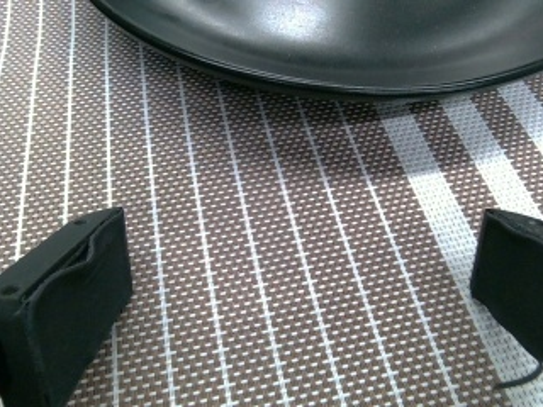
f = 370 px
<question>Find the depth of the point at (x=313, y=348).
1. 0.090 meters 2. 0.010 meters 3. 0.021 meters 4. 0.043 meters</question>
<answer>1</answer>
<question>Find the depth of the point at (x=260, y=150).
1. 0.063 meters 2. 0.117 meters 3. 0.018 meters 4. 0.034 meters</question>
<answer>2</answer>
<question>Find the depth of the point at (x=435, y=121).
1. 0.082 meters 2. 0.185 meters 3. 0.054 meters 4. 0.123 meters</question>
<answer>4</answer>
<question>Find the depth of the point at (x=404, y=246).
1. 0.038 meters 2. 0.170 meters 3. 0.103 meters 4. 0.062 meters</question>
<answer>3</answer>
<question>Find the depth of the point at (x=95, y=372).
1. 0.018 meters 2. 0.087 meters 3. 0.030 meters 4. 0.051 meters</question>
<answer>2</answer>
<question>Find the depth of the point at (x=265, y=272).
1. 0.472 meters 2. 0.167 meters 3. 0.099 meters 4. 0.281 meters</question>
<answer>3</answer>
